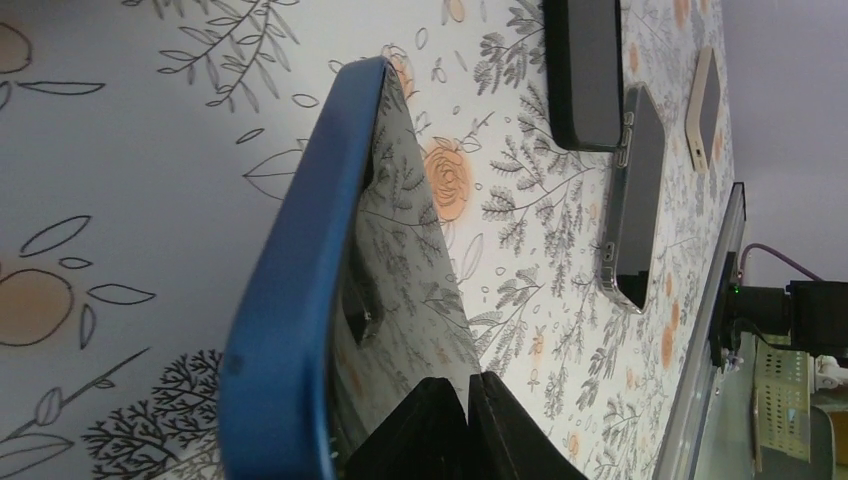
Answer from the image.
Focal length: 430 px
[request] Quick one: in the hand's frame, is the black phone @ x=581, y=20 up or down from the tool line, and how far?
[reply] Up: 80 mm.
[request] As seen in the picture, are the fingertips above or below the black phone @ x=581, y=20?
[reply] Below.
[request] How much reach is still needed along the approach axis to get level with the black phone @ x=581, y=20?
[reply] 174 mm.
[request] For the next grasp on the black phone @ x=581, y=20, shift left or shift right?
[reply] Right.
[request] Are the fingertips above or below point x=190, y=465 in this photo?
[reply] Above.
